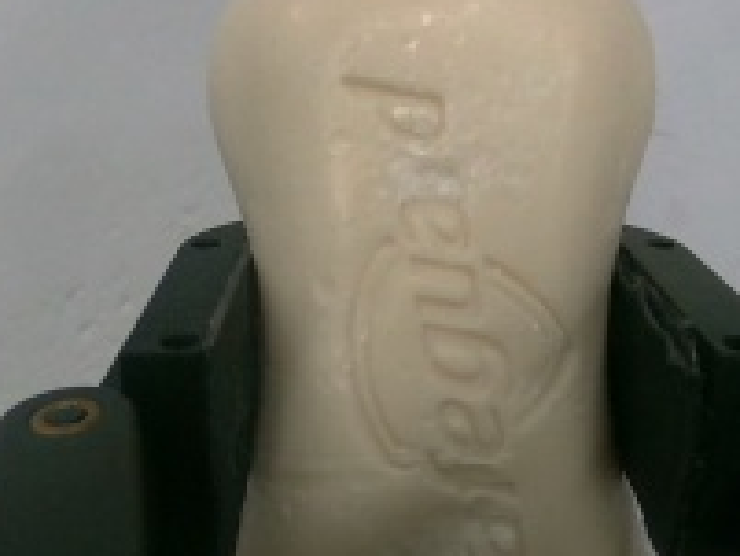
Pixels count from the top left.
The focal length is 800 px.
Query: Looking at this photo, what's the depth of the soap bar at (432, 322)?
Result: 0.086 m
Query: Which object has the greater depth, the spot at (138, 174) or the spot at (480, 359)?
Result: The spot at (138, 174)
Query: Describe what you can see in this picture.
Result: A cream-colored object that looks like a bar of soap, with raised or pressed lettering on it, sits between two dark gripper jaws against a pale grey surface.
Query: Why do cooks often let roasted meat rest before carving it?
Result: Resting helps the meat hold on to more of its juices when it is cut.
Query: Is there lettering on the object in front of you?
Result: Yes, there is.
Query: So how far away from us is the spot at (649, 362) in this picture?
Result: 0.087 m
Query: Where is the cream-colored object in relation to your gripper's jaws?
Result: The cream-colored object is between the two dark jaws of your gripper.
